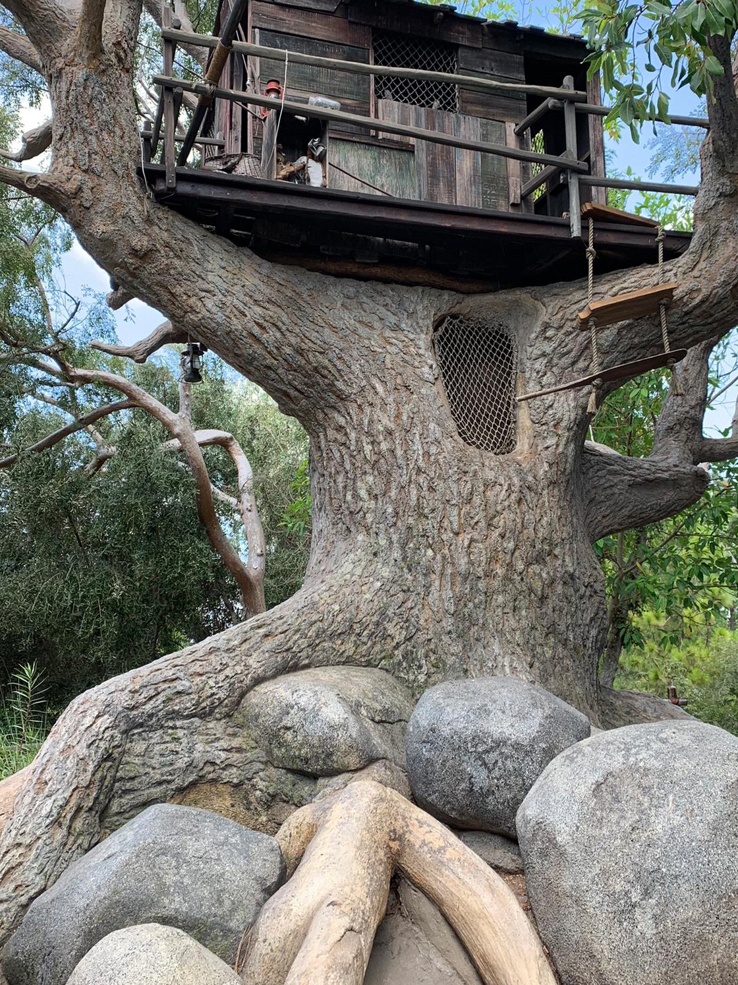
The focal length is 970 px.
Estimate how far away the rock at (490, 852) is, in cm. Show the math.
Opposite edges: (468, 830), (522, 873)
Actual size ≈ 40.0 cm
Size in the image = √((522 - 468)² + (873 - 830)²) = 69 px
Depth = focal length × actual size / size in the image = 970 × 40.0 / 69 = 562.3 cm
